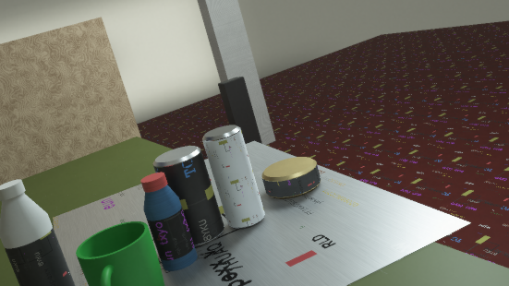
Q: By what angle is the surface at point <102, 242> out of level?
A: about 89 deg
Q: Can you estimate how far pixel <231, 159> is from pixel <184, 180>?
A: about 7 cm
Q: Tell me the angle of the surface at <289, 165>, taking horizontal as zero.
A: about 0 deg
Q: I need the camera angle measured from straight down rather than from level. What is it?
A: about 75 deg
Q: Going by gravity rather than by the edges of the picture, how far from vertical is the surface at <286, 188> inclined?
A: about 0 deg
